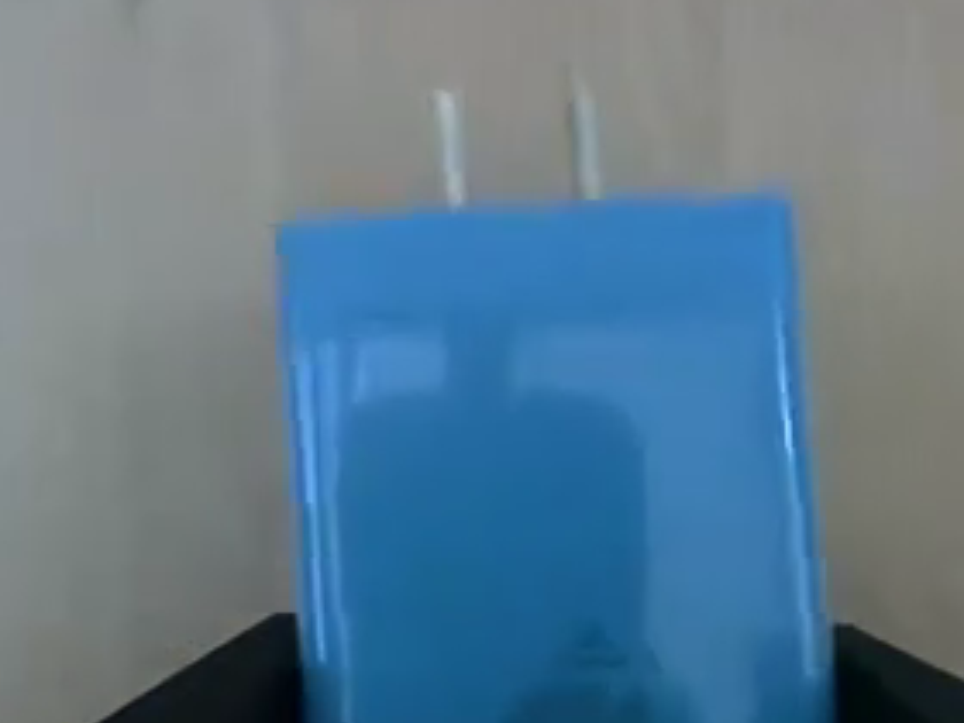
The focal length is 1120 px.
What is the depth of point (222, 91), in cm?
12.2
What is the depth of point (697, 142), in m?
0.123
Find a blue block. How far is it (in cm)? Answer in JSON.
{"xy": [566, 631], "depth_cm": 9.2}
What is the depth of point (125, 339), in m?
0.120
